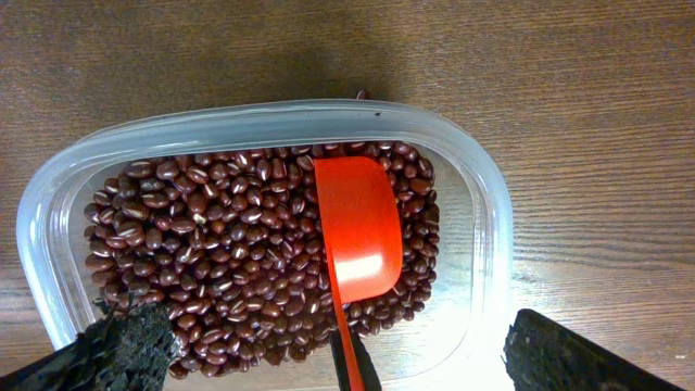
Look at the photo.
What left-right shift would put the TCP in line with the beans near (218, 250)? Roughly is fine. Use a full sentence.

Centering the tool tip on the beans near (218, 250) calls for a sideways translation of 0.05 m to the left.

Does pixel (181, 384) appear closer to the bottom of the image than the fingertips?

Yes.

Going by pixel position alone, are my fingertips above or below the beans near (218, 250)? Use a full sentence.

The fingertips appear below the beans near (218, 250) in the photo.

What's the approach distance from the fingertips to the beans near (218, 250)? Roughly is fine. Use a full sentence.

In the gripper's forward direction, the gap from the tips to the beans near (218, 250) measures 0.04 m.

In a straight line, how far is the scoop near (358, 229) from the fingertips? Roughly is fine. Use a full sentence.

Distance from the claw tips to the scoop near (358, 229) is estimated at 0.04 m.

